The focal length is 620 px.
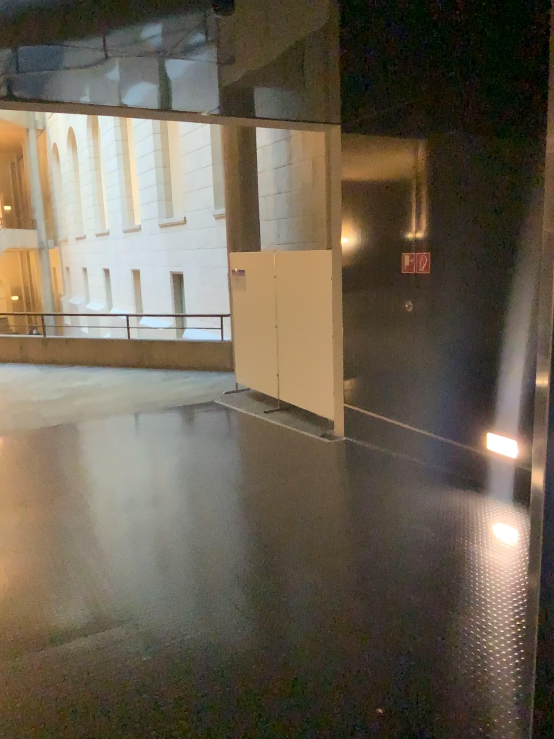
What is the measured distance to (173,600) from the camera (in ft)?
9.77

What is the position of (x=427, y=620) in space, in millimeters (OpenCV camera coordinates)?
(650, 1115, 2646)

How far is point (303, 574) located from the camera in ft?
10.2

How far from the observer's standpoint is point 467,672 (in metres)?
2.31

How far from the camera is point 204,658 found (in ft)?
8.14

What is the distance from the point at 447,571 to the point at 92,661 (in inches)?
66.3

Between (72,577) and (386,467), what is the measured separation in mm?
2483

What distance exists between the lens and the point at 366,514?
388cm

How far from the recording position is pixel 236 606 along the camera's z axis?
2877mm

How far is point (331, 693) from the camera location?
222 centimetres

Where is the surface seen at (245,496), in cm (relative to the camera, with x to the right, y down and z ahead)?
(-21, 94, 427)

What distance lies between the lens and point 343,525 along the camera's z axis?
146 inches

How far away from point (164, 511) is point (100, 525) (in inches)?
16.4

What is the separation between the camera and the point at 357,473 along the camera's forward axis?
15.3ft

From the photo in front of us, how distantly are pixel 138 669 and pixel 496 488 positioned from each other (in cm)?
272

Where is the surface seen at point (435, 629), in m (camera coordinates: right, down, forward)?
(0.67, 1.12, 2.58)
